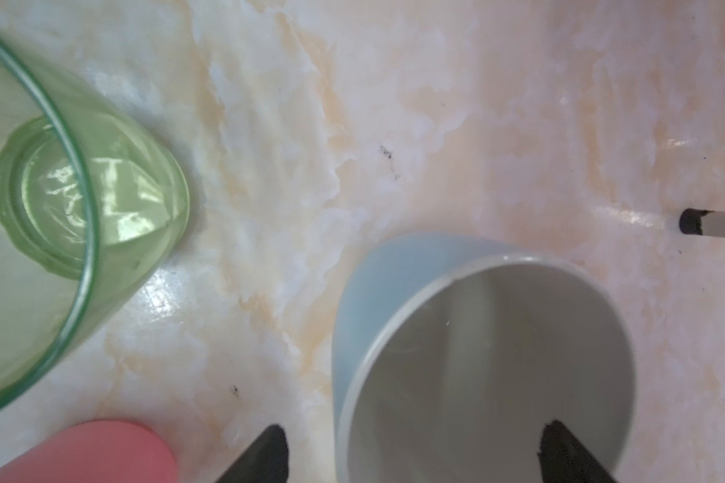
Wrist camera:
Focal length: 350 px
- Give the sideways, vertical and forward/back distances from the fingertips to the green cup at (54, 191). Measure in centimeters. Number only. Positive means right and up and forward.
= -13.7, +4.5, +6.9
